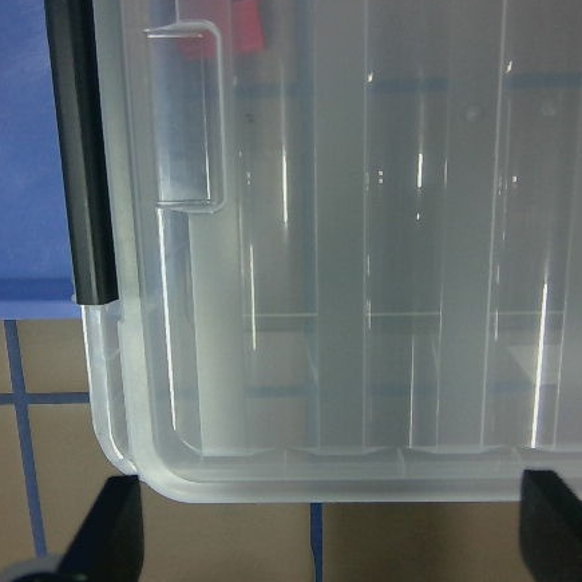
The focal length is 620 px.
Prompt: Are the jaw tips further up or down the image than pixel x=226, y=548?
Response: Up.

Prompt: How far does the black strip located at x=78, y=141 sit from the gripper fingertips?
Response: ~19 cm.

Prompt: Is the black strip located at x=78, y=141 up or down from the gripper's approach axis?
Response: Up.

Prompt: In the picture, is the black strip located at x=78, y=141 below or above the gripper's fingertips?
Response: Above.

